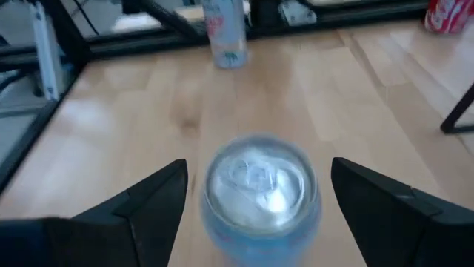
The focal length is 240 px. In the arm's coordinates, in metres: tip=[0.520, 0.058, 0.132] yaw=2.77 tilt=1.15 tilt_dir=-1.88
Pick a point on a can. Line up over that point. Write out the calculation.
Can: pixel (224, 15)
Going straight down, the gripper lands at: (260, 186)
Error right in the image ≈ -0.030 m
Error up in the image ≈ 0.277 m
Image right, in the arm's axes = (cos(yaw), sin(yaw)) = (cos(2.77), sin(2.77)) = (-0.932, 0.363)
Image up, in the arm's axes = (-sin(yaw), cos(yaw)) = (-0.363, -0.932)
Move = error right * image right + error up * image up = -0.030 * (-0.932, 0.363) + 0.277 * (-0.363, -0.932) = (-0.073, -0.269) m
New position = tip + move = (0.520, 0.058) + (-0.073, -0.269) = (0.447, -0.211) m
Distance to move = sqrt((-0.073)^2 + (-0.269)^2) = 0.279 m
Lined up already (within 0.02 m)? 0.279 >= 0.02, so no
